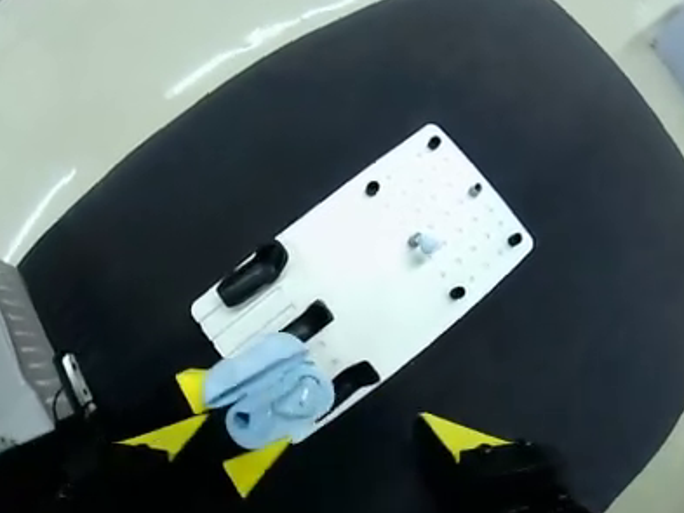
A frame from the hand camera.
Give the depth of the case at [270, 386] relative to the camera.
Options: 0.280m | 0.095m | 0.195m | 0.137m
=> 0.137m
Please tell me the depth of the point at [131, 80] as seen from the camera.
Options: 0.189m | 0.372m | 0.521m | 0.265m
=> 0.372m
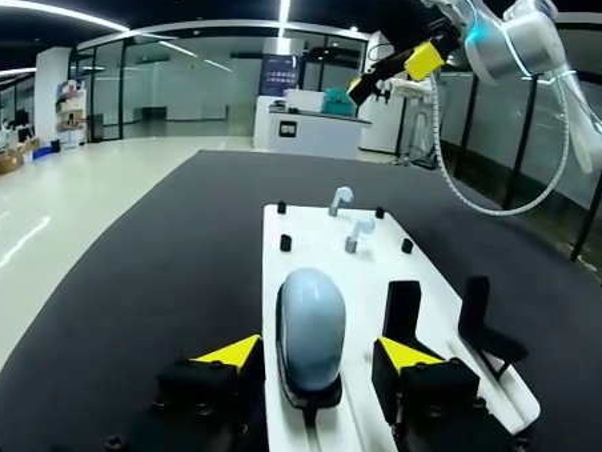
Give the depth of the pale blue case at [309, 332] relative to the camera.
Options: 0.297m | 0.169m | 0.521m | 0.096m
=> 0.096m
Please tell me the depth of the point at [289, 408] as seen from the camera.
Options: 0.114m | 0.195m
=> 0.114m
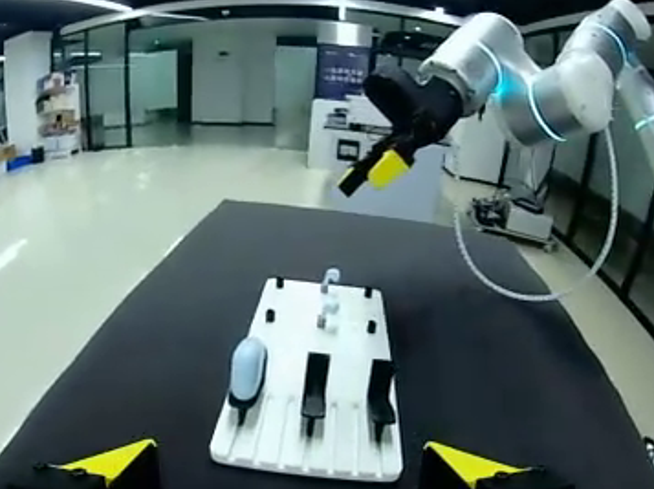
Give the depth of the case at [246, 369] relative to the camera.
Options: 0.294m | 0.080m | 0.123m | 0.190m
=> 0.294m
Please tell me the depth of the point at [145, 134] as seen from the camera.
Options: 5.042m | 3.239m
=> 5.042m
